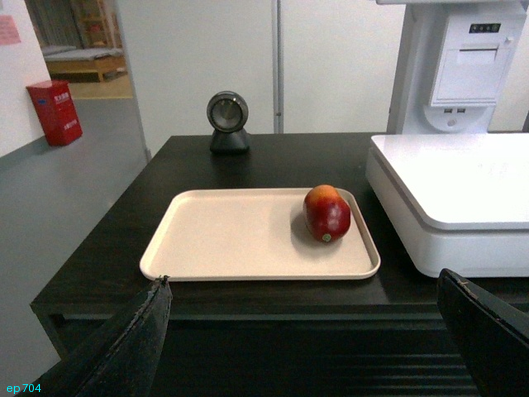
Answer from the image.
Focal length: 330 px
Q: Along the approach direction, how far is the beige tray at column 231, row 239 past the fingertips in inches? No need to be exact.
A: Something like 12 inches.
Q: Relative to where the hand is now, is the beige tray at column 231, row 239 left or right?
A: I'd say left.
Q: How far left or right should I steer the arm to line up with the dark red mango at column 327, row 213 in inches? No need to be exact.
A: Best guess: 3 inches right.
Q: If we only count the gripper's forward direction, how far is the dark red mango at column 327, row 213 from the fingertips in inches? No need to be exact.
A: It's 11 inches.
